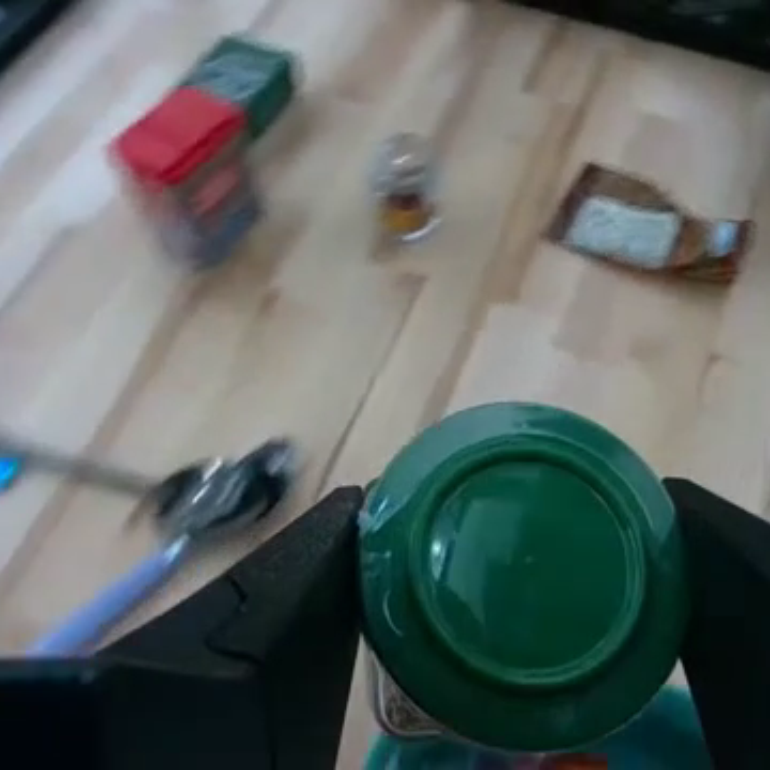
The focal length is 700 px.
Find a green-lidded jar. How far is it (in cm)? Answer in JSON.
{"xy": [244, 71], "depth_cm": 46.9}
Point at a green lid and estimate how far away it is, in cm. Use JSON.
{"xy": [525, 597], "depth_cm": 8.8}
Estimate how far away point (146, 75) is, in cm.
51.0
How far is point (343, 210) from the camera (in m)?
0.455
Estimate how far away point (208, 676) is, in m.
0.049
